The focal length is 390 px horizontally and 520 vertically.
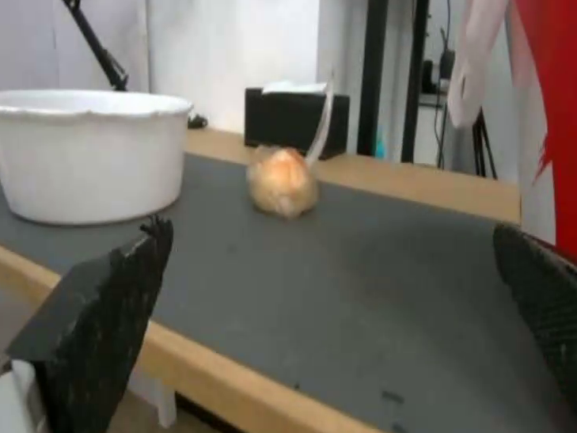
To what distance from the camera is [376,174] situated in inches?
28.42

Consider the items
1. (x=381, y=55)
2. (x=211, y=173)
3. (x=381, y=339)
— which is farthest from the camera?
(x=381, y=55)

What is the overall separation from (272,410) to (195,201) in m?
0.337

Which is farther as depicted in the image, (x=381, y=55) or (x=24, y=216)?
(x=381, y=55)

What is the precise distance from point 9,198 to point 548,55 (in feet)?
1.722

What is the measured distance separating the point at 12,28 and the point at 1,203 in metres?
0.806

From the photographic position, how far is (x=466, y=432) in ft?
0.739

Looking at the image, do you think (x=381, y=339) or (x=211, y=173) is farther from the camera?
(x=211, y=173)

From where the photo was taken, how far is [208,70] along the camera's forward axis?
41.58 inches

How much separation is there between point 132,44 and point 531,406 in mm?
1157

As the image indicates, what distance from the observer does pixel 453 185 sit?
679 mm

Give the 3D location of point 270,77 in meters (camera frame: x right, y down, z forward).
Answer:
(-0.044, -0.260, 0.968)

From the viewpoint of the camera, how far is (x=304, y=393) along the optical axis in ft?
0.818

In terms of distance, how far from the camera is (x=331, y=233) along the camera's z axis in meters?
0.464

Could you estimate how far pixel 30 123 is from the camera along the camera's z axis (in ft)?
1.279

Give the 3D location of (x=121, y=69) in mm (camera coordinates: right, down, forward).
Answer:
(-422, -280, 997)

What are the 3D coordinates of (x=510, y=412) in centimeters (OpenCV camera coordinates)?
(14.4, 9.5, 23.8)

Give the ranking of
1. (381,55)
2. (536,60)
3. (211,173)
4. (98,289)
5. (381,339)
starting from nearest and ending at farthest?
(98,289) → (536,60) → (381,339) → (211,173) → (381,55)

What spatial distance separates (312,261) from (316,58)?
0.592m

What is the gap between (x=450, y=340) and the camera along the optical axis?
0.969 feet

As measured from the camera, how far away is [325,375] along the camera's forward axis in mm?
261

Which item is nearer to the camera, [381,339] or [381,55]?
[381,339]

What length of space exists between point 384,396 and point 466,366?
0.071 metres
